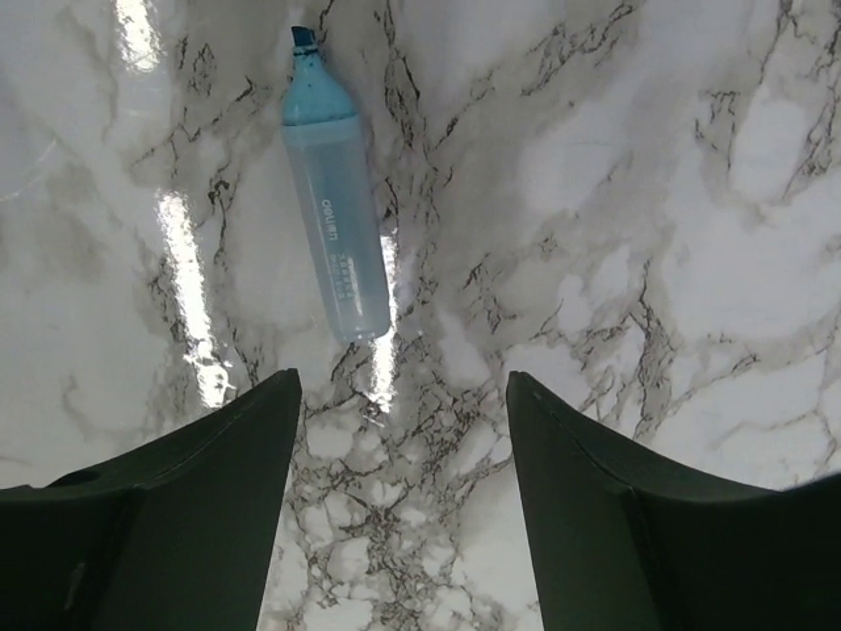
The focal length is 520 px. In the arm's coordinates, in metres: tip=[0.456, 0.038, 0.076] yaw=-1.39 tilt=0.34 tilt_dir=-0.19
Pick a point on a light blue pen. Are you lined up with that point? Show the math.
Light blue pen: at (322, 128)
Going straight down, the gripper lands at: (389, 299)
Gap right in the picture ≈ -0.017 m
Gap up in the picture ≈ 0.062 m
Picture right, in the arm's axes = (cos(yaw), sin(yaw)) = (cos(-1.39), sin(-1.39)) = (0.180, -0.984)
Picture up, in the arm's axes = (-sin(yaw), cos(yaw)) = (0.984, 0.180)
Move = gap right × picture right + gap up × picture up = -0.017 × (0.180, -0.984) + 0.062 × (0.984, 0.180) = (0.058, 0.028) m
Goal = tip + move = (0.456, 0.038) + (0.058, 0.028) = (0.514, 0.066) m
Distance to move = √(0.058² + 0.028²) = 0.064 m
Lined up (within 0.02 m)? 0.064 ≥ 0.02, so no
